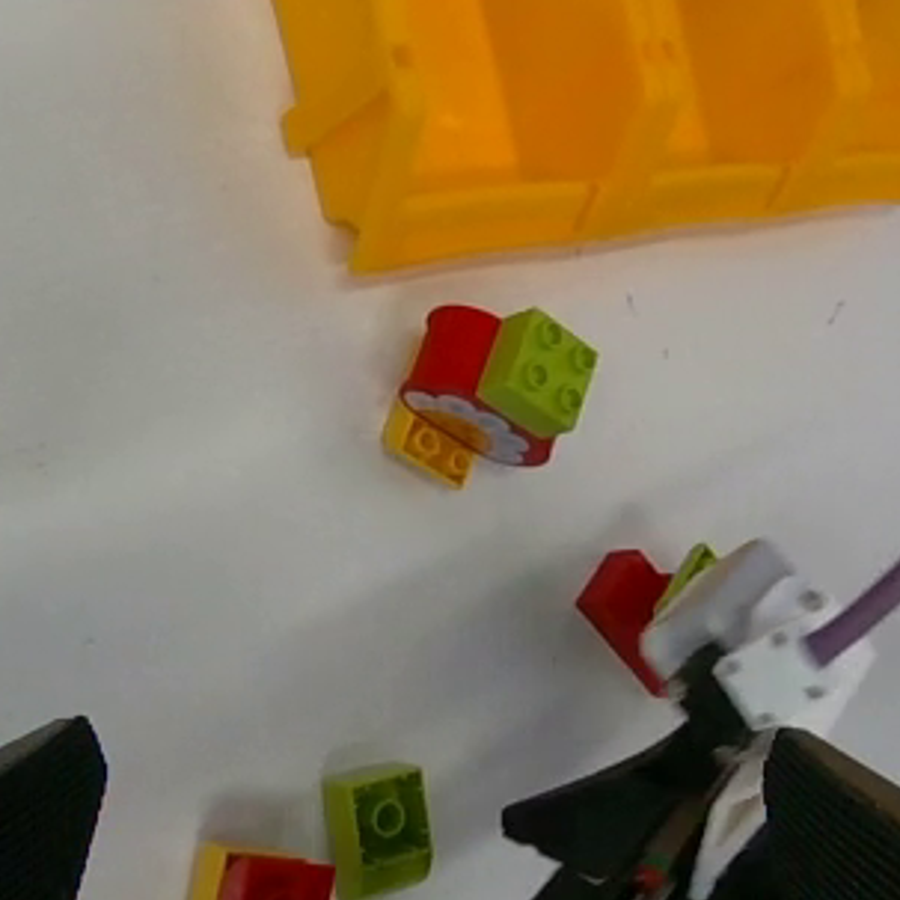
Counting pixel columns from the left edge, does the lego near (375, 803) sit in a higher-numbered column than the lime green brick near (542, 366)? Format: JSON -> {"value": "no"}
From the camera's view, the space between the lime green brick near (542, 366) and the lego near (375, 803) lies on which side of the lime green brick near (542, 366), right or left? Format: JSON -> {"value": "left"}
